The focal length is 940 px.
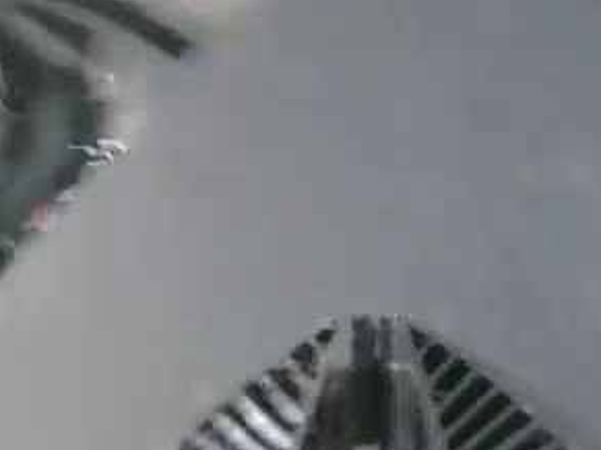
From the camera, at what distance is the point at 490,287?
0.634 feet

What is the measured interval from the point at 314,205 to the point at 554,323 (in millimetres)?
96

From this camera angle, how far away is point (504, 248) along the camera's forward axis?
0.192 m

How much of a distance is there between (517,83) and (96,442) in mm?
216

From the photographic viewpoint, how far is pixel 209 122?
0.320 m

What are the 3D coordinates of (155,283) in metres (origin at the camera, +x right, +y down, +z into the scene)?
(-0.049, 0.020, 0.331)

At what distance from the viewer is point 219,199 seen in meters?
0.304

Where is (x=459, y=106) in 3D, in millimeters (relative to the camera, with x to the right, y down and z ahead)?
(36, -27, 214)

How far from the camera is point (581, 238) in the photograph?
0.572ft

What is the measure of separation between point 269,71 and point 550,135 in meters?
0.125

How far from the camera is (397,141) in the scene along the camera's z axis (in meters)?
0.231

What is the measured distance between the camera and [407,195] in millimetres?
224

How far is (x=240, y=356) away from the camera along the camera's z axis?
0.274 m

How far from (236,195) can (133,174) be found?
0.082 metres

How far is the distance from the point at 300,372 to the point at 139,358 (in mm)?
221

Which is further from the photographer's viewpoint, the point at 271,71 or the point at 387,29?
the point at 271,71

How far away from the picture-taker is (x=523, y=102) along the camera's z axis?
195 mm

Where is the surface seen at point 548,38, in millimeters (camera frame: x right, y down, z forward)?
(52, -40, 193)

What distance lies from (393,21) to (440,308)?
3.18 inches
